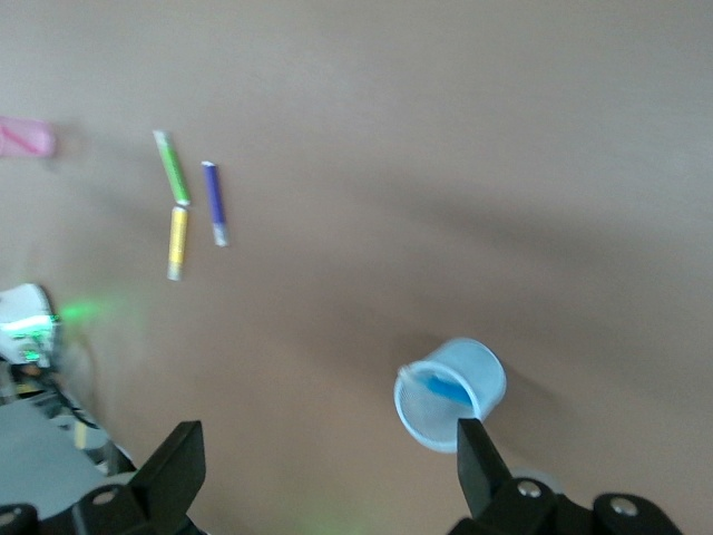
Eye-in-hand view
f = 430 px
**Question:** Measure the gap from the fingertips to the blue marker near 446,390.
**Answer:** ~338 millimeters.

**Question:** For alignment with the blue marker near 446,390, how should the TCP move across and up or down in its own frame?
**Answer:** 110 millimeters right and 110 millimeters down.

